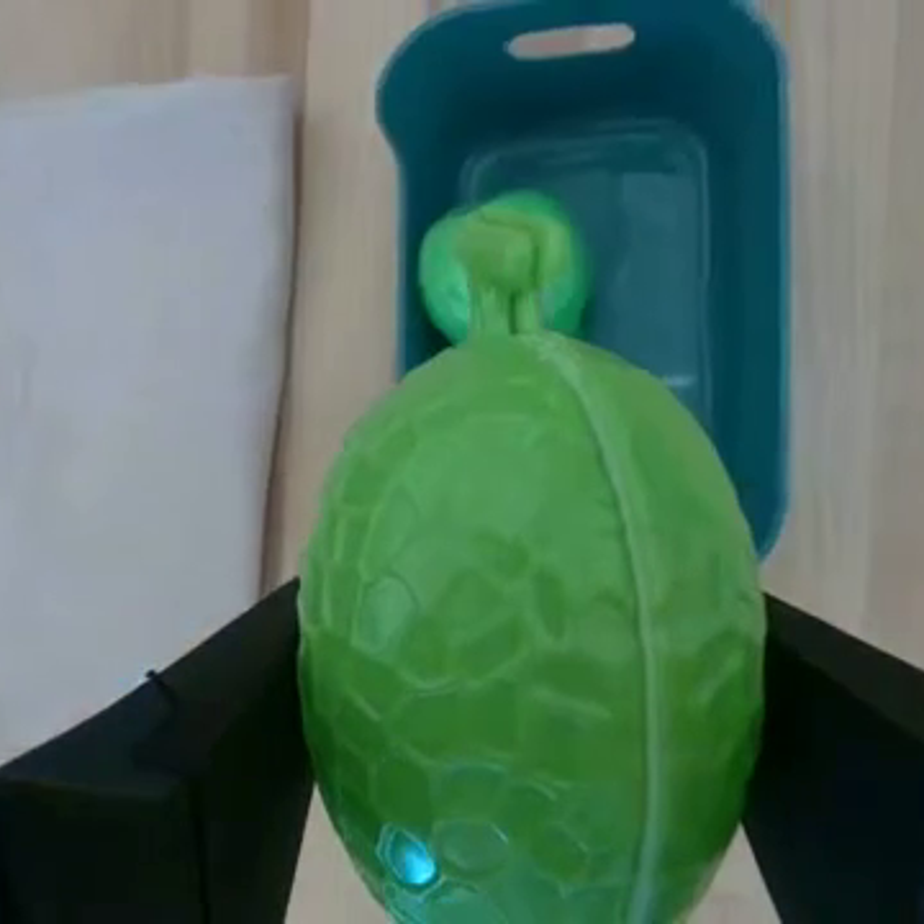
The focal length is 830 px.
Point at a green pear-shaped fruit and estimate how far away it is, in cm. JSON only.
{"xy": [532, 599], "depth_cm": 6.9}
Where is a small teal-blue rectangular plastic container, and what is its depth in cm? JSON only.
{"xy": [635, 129], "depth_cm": 25.0}
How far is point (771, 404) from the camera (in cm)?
20.9
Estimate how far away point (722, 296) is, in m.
0.24
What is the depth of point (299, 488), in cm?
28.1
